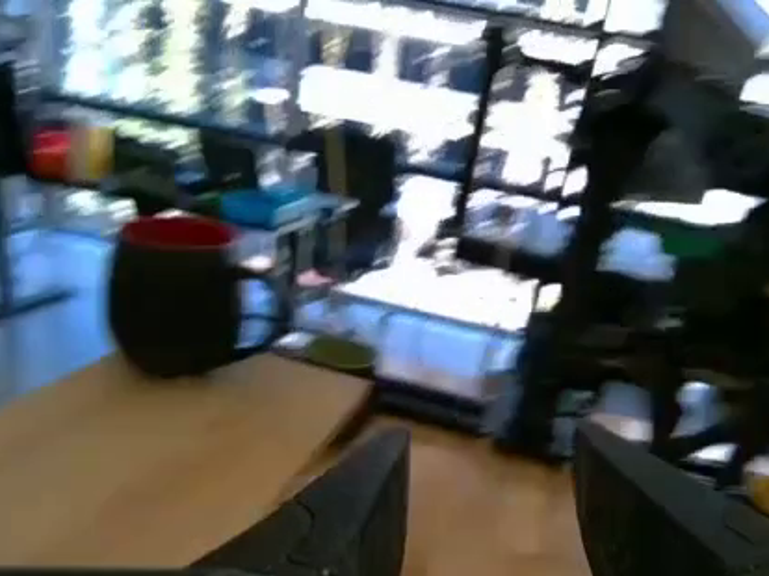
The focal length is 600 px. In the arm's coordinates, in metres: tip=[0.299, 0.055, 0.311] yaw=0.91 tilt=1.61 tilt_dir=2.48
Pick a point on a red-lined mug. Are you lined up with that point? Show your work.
Red-lined mug: at (175, 287)
Going straight down, the gripper lands: below the picture
Error right in the picture ≈ -0.180 m
Error up in the picture ≈ 0.318 m
Picture right, in the arm's axes = (cos(yaw), sin(yaw)) = (cos(0.91), sin(0.91)) = (0.614, 0.790)
Picture up, in the arm's axes = (-sin(yaw), cos(yaw)) = (-0.790, 0.614)
Move = error right × picture right + error up × picture up = -0.180 × (0.614, 0.790) + 0.318 × (-0.790, 0.614) = (-0.362, 0.053) m
New position = tip + move = (0.299, 0.055) + (-0.362, 0.053) = (-0.063, 0.108) m
Length of the move = √((-0.362)² + 0.053²) = 0.366 m
Lined up (within 0.02 m)? 0.366 ≥ 0.02, so no
